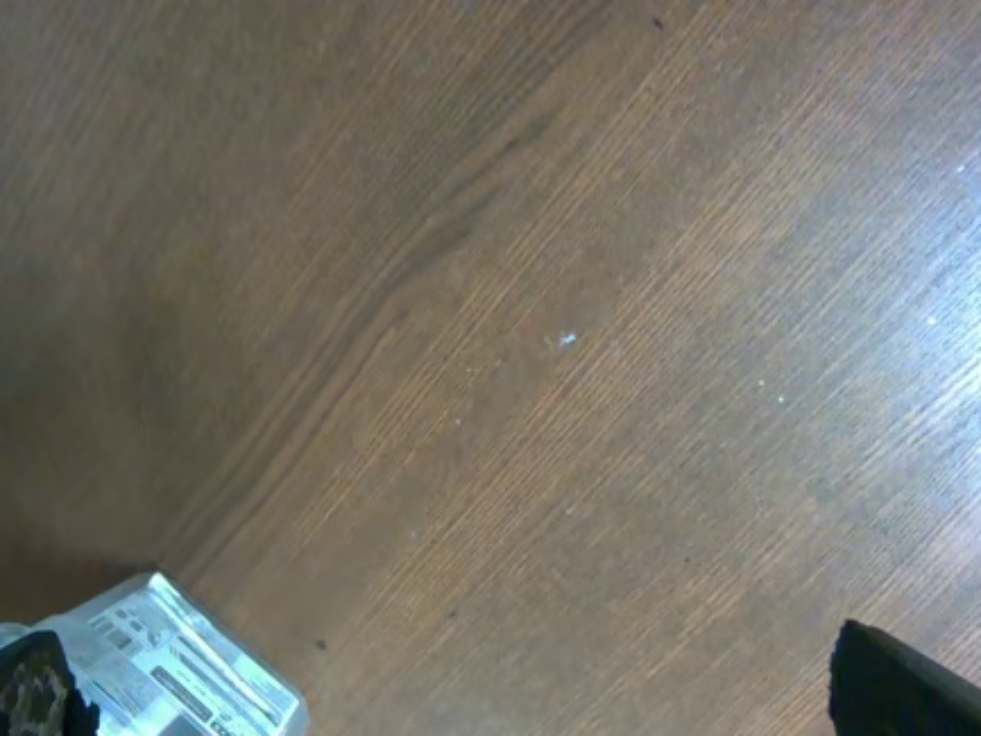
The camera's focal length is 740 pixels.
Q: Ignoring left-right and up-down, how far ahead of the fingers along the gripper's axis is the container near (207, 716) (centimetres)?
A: 14.5 centimetres.
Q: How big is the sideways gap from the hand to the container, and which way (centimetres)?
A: 8.9 centimetres left.
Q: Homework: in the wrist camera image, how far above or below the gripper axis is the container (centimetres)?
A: 16.7 centimetres down.
